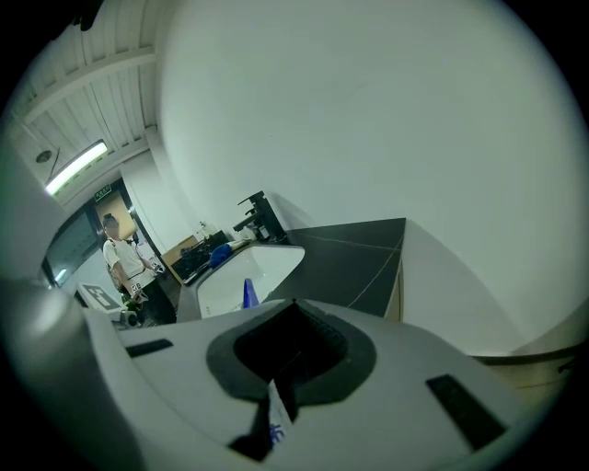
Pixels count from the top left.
what's the real distance the spot at (277, 161) to the spot at (351, 175)
Around 21.8 cm.
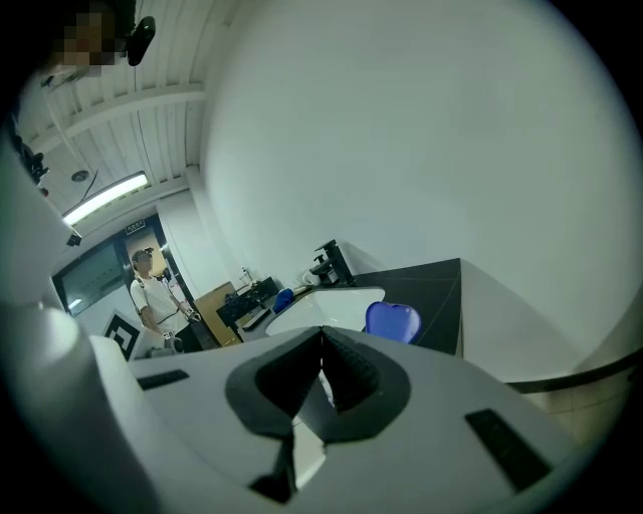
what's the real distance the spot at (208, 209) to the spot at (338, 220)
Around 232.9 cm.
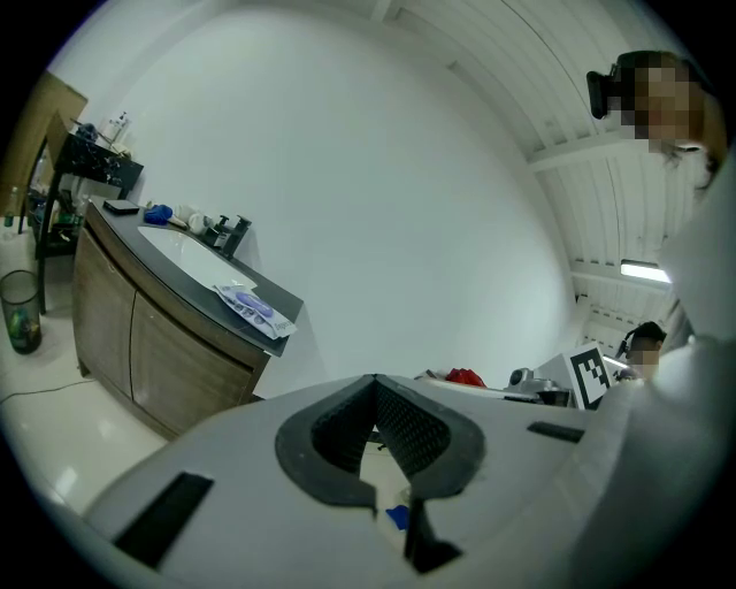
what's the real distance the spot at (409, 266) to the spot at (322, 213)
Around 49.5 cm.
